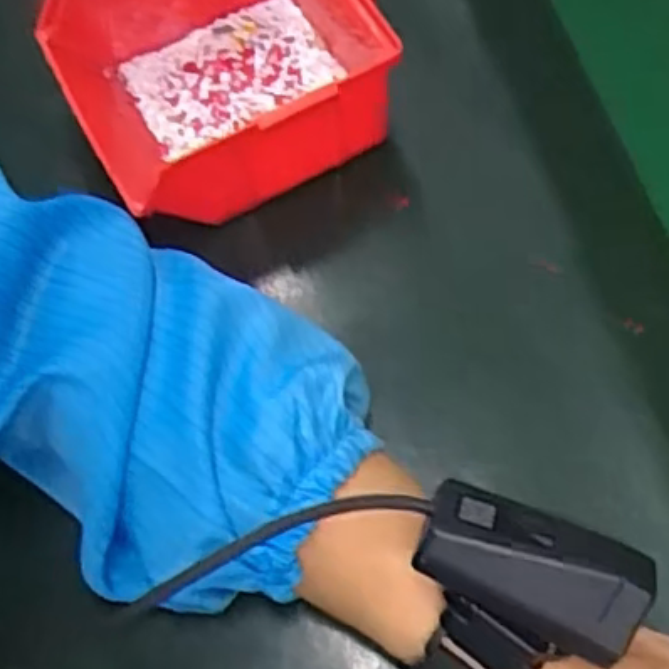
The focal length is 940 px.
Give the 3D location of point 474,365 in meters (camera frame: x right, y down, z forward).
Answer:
(0.062, 0.014, 0.411)

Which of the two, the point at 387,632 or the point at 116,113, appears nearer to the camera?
the point at 387,632

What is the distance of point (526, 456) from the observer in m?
0.395

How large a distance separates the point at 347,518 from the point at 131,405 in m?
0.084

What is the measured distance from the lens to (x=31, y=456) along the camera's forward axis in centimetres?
39.0

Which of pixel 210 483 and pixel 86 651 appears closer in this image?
pixel 210 483

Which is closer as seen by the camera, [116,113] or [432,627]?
[432,627]

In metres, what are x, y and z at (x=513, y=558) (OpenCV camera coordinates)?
(0.054, 0.067, 0.283)

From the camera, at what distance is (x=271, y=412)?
1.079 feet

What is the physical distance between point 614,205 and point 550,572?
7.66 inches

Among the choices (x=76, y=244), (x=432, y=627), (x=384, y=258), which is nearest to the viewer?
(x=432, y=627)

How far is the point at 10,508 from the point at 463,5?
1.062ft

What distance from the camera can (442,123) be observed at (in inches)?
17.63

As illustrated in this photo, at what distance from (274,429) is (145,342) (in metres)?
0.058

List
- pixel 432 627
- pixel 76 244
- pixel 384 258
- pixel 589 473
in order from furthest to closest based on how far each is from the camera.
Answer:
pixel 384 258 > pixel 589 473 > pixel 76 244 > pixel 432 627

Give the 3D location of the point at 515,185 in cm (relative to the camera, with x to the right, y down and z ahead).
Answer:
(8.4, -6.9, 43.4)

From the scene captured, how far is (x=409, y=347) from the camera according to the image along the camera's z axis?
16.33 inches

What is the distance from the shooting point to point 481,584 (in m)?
0.284

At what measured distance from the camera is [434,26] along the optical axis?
1.539ft

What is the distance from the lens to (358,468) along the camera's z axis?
33.8cm

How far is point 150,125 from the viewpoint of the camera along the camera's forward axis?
457mm

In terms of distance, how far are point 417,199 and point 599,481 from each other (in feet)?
0.495

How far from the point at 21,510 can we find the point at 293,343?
5.31 inches
